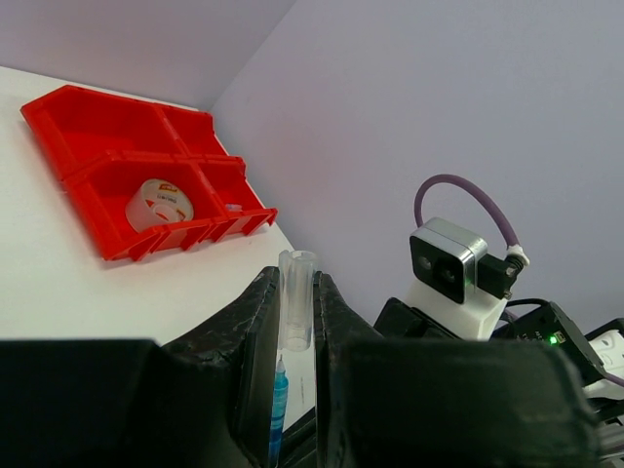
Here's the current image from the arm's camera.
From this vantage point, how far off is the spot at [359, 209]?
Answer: 79.2 centimetres, roughly.
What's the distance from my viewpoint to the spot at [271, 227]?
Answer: It's 81.2 centimetres away.
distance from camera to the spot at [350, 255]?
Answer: 81.3 centimetres, roughly.
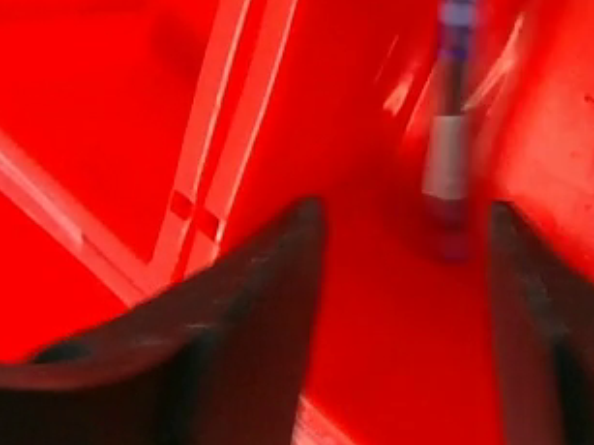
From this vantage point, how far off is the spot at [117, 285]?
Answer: 23.7 centimetres, roughly.
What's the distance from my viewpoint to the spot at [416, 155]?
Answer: It's 24.1 centimetres away.
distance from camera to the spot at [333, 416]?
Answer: 19.7 centimetres, roughly.
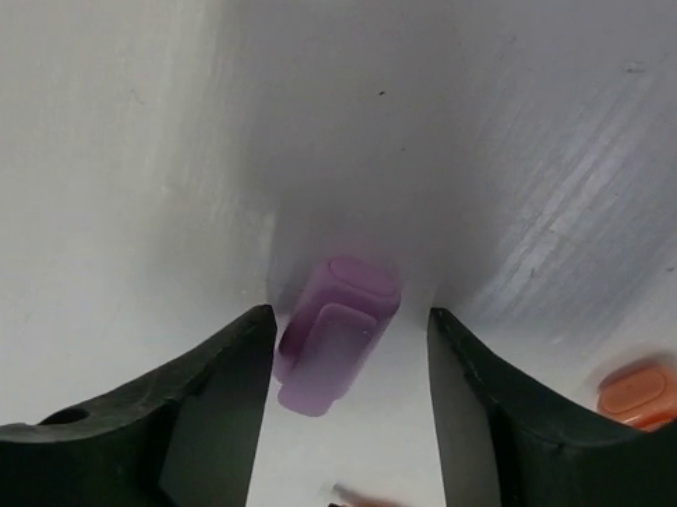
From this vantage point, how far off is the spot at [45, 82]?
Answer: 12.9 centimetres, roughly.
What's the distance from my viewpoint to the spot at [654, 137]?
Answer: It's 11.3 centimetres away.
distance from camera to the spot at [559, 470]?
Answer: 4.5 centimetres, roughly.
